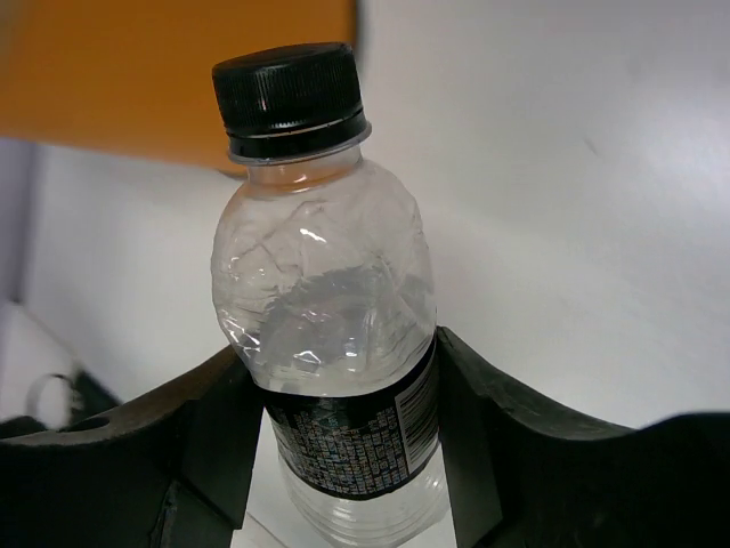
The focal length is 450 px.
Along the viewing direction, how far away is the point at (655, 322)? About 0.300 metres.
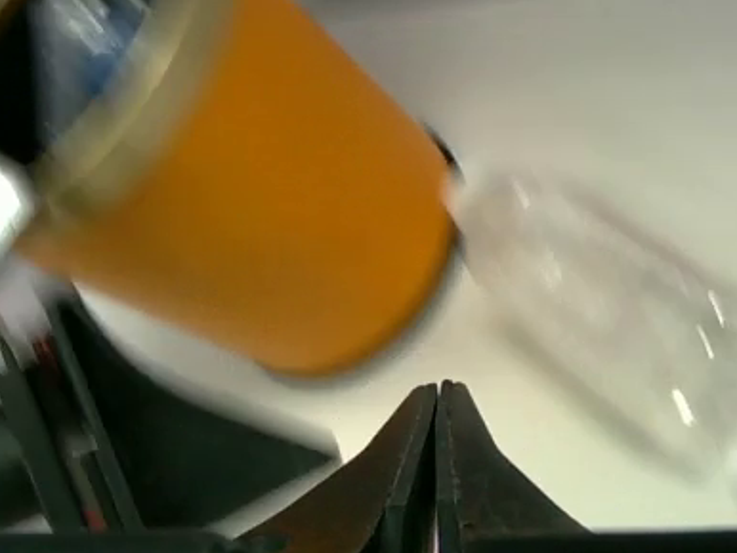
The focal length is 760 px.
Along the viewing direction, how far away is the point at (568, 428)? About 0.441 metres.
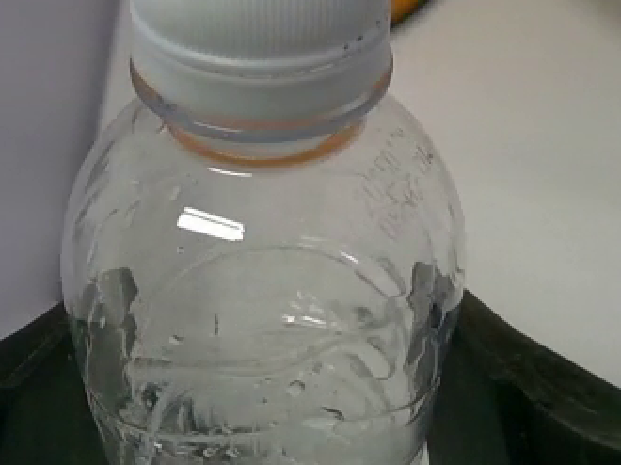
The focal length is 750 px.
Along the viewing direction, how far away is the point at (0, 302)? About 0.830 metres.
